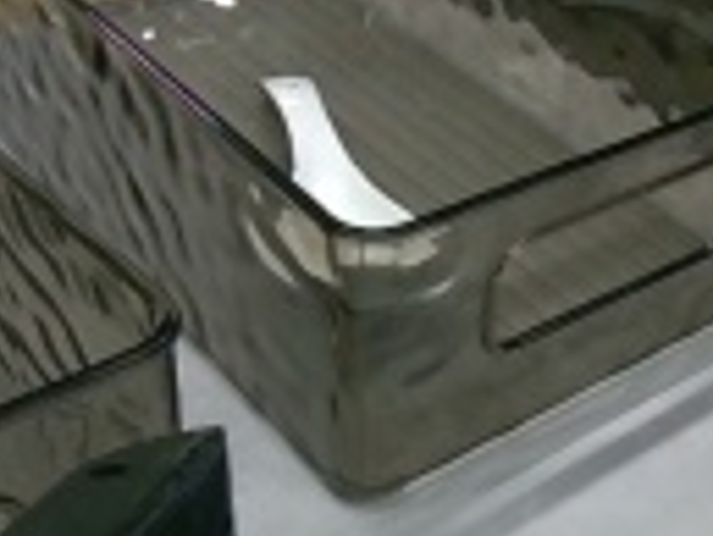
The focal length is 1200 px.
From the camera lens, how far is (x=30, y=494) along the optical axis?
20.2 centimetres

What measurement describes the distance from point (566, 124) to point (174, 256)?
0.153 metres

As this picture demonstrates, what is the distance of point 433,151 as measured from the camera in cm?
39.5

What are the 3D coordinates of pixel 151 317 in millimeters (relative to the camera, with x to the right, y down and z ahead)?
(-33, 9, 214)

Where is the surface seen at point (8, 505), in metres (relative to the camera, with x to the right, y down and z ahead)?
(-0.054, 0.038, 0.202)

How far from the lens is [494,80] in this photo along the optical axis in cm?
42.4

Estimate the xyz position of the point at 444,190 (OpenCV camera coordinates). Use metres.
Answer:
(0.029, -0.023, 0.375)

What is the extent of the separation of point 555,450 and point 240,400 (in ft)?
0.256

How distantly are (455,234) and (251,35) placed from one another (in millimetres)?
233

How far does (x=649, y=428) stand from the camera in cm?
29.6

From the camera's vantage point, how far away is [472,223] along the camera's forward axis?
23.9 centimetres

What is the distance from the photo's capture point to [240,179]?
25.8 centimetres

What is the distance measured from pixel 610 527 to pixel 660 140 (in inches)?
3.50

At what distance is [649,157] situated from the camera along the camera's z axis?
263 mm

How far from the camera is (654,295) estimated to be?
11.77 inches

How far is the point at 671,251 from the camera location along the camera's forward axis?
348 millimetres

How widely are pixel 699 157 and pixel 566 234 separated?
0.083 m
